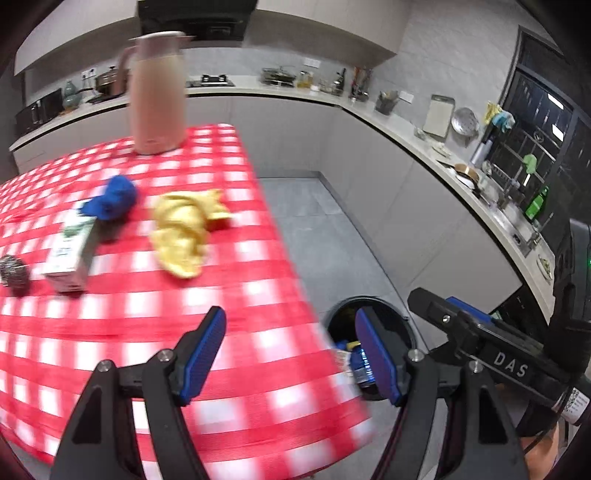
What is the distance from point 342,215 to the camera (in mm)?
1824

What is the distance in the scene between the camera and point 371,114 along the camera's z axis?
145.9 centimetres

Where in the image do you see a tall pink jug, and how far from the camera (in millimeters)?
(159, 92), 287 millimeters

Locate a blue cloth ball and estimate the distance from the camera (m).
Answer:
(113,199), 0.206 m

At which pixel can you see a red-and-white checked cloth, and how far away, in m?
[148, 314], 0.184 m

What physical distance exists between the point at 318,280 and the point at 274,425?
1226 mm

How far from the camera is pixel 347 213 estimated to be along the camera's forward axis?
5.870 ft

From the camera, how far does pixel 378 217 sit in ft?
4.743

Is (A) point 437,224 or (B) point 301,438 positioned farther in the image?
(A) point 437,224

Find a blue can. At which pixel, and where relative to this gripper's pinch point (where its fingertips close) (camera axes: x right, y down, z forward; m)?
(360, 364), offset (0.178, 0.242, 0.356)

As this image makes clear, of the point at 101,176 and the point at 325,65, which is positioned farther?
the point at 325,65

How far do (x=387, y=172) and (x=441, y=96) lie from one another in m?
0.907

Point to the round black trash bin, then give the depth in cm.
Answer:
[403, 329], 47.0 cm

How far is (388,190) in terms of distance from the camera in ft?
4.284

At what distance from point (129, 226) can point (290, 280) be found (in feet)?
0.742

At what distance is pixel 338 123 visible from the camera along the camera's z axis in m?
1.614

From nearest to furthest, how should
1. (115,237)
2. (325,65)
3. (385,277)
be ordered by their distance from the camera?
(115,237) < (385,277) < (325,65)

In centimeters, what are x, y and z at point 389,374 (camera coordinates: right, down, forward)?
(3.9, 4.7, 7.1)

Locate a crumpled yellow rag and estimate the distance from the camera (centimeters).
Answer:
(185, 229), 21.8 centimeters

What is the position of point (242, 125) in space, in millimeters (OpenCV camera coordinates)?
(-352, -958, 1502)

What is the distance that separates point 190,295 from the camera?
20.9 centimetres

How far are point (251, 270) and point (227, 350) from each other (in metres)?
0.092

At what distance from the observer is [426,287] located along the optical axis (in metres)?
1.129
